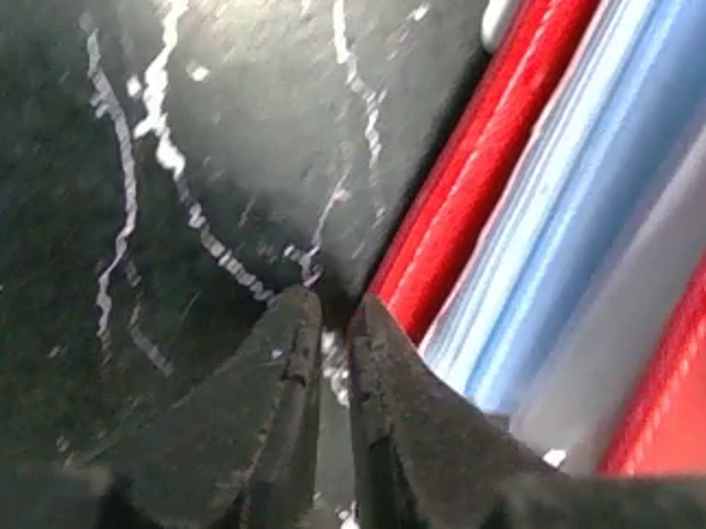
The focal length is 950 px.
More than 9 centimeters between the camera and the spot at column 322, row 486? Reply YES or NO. YES
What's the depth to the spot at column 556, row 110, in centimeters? Approximately 14 centimeters.
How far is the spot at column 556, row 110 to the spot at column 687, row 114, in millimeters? It comes to 20 millimeters.
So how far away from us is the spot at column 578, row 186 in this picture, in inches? Estimated at 6 inches.
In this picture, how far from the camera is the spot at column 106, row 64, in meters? Maybe 0.12 meters.
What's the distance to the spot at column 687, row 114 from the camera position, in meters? It's roughly 0.14 meters from the lens.
